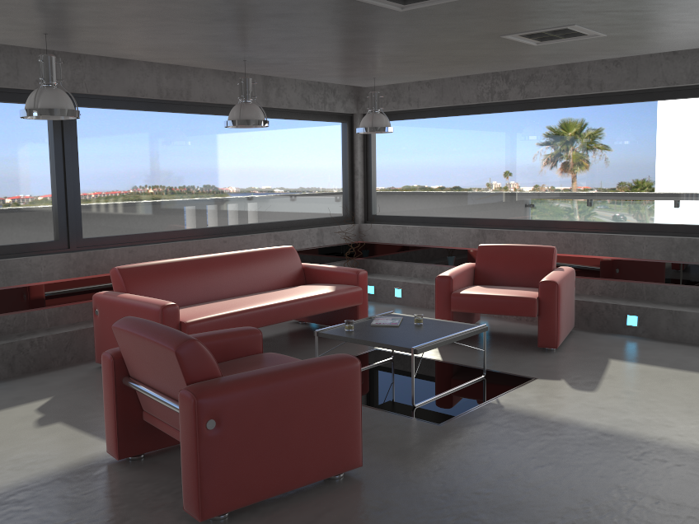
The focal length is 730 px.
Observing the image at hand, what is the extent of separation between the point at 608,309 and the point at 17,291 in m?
5.70

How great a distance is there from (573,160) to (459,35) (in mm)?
3430

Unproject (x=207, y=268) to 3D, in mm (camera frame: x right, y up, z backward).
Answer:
(-1371, -59, -7004)

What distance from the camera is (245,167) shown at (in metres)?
8.56

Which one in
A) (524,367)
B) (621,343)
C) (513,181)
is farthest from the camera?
(513,181)

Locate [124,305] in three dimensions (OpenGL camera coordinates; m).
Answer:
(-1.85, -0.36, -5.97)

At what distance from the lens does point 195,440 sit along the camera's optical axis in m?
3.40

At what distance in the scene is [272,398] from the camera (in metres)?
3.63

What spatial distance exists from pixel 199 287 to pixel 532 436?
3.49 metres

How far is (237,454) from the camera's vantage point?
3529 millimetres

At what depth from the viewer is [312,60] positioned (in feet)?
20.6

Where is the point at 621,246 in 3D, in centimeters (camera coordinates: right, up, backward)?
(285, 16, -777)

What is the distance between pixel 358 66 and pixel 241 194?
2.50 m

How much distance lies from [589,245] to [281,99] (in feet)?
12.8

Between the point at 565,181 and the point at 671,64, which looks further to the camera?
the point at 565,181

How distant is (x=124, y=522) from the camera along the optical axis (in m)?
3.53

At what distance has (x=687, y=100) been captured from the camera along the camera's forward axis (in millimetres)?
7391

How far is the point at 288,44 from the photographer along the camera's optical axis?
5.50 m

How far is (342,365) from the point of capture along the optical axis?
3936mm

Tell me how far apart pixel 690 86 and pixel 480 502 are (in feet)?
17.5

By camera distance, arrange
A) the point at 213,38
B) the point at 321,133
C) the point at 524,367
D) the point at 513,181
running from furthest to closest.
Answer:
the point at 321,133, the point at 513,181, the point at 524,367, the point at 213,38

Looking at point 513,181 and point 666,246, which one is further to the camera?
point 513,181

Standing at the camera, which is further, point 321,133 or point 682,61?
point 321,133
